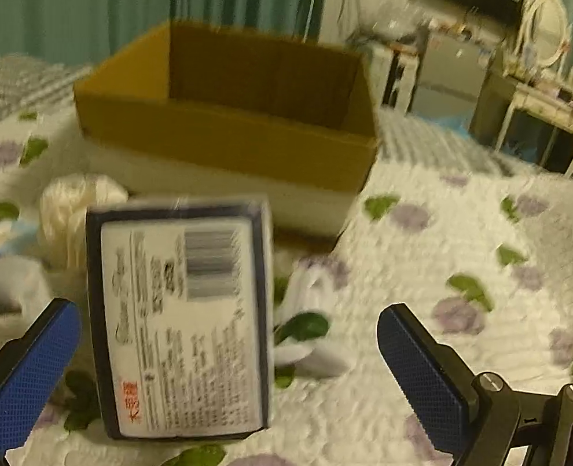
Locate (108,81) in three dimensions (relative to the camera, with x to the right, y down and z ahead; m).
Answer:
(-0.129, -0.111, 0.221)

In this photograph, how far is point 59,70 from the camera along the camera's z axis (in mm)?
432

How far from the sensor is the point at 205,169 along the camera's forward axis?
0.714ft

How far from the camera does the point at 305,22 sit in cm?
166.9

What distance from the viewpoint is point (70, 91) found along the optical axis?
37.7 cm

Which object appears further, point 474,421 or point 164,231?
point 164,231

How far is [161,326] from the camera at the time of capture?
12.8 centimetres

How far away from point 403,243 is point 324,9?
1756mm

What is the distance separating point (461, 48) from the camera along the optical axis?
135.1 centimetres

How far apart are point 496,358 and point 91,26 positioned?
1.369m

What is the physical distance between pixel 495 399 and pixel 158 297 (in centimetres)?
11.7

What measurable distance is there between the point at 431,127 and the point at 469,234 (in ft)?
0.719

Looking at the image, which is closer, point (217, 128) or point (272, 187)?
point (217, 128)

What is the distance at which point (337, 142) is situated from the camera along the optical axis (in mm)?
196

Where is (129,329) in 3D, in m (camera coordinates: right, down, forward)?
(-0.059, 0.038, 0.125)

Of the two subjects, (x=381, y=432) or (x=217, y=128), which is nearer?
(x=381, y=432)

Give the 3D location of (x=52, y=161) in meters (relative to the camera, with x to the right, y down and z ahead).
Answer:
(-0.210, -0.062, 0.268)

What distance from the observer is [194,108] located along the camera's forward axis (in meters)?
0.189

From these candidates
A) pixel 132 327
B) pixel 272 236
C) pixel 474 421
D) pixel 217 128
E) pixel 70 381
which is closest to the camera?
pixel 474 421

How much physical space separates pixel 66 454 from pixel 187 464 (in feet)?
0.188

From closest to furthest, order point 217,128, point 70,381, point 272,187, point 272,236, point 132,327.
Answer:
point 132,327 < point 70,381 < point 217,128 < point 272,187 < point 272,236

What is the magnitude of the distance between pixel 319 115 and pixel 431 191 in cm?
13.8

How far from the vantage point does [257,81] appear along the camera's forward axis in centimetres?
33.6
